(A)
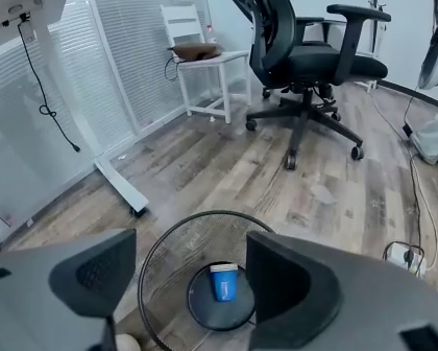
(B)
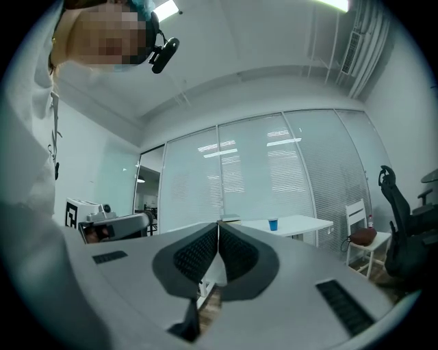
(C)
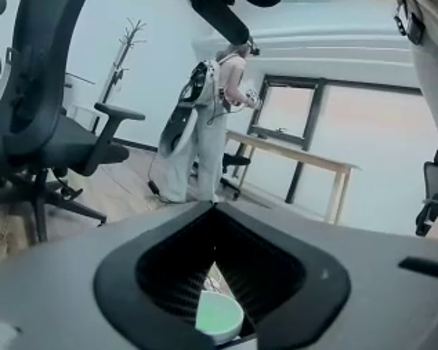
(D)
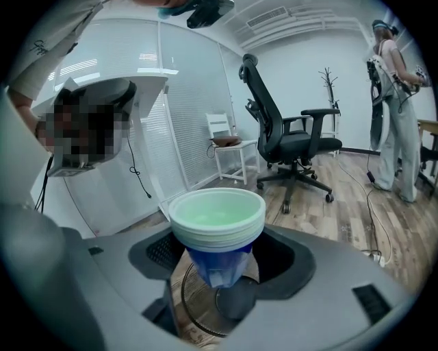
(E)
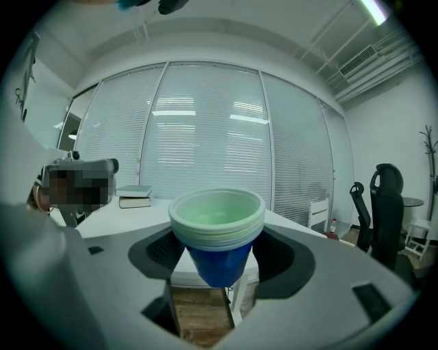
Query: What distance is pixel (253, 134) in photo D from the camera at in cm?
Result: ~205.5 cm
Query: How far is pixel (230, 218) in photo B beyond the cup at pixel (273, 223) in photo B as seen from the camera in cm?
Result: ~30.2 cm
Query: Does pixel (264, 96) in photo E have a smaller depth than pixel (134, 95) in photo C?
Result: Yep
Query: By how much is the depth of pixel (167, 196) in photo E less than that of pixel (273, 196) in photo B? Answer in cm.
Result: 38.3 cm
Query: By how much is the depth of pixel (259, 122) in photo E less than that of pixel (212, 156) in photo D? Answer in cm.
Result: 49.7 cm
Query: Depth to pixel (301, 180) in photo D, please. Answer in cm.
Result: ~71.0 cm
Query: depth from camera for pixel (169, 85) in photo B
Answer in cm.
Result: ~165.0 cm
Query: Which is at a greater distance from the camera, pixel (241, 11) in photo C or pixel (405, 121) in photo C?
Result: Pixel (241, 11) in photo C
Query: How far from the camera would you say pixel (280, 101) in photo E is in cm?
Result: ~89.9 cm
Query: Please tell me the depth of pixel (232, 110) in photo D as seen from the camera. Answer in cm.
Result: ~153.3 cm
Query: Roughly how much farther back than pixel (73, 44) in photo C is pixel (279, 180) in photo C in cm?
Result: ~108.7 cm
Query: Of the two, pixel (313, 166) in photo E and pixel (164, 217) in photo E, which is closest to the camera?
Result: Pixel (164, 217) in photo E
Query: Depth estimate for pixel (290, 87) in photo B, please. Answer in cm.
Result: ~141.3 cm
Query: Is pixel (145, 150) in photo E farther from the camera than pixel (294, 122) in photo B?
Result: Nope
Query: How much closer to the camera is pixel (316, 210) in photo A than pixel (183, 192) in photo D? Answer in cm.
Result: 56.9 cm
